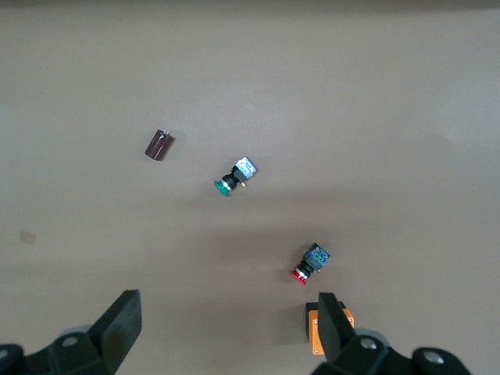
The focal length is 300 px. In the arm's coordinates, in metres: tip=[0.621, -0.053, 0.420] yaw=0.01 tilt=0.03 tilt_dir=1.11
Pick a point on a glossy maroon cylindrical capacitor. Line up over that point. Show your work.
Glossy maroon cylindrical capacitor: at (162, 141)
Spot straight below the gripper: (241, 201)
Error right in the image ~ -0.139 m
Error up in the image ~ 0.115 m
Image right, in the arm's axes = (cos(yaw), sin(yaw)) = (cos(0.01), sin(0.01)) = (1.000, 0.010)
Image up, in the arm's axes = (-sin(yaw), cos(yaw)) = (-0.010, 1.000)
Move = error right * image right + error up * image up = -0.139 * (1.000, 0.010) + 0.115 * (-0.010, 1.000) = (-0.140, 0.114) m
Goal = tip + move = (0.621, -0.053) + (-0.140, 0.114) = (0.481, 0.061) m
Distance to move = sqrt((-0.140)**2 + 0.114**2) = 0.181 m
Lined up to begin with (within 0.02 m)? 0.181 >= 0.02, so no
